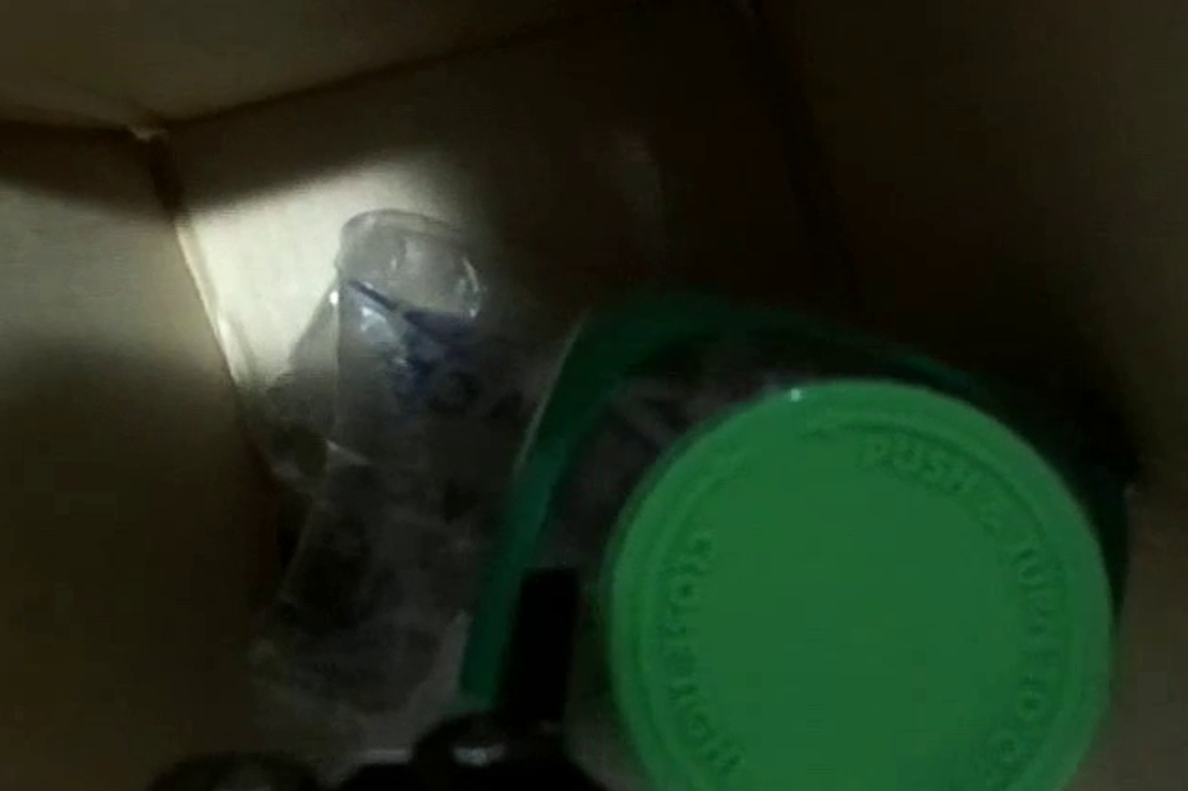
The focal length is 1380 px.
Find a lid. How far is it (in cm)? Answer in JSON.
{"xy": [856, 558], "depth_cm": 14.9}
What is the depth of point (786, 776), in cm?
15.0
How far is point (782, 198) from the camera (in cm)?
34.9
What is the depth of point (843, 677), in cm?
15.1
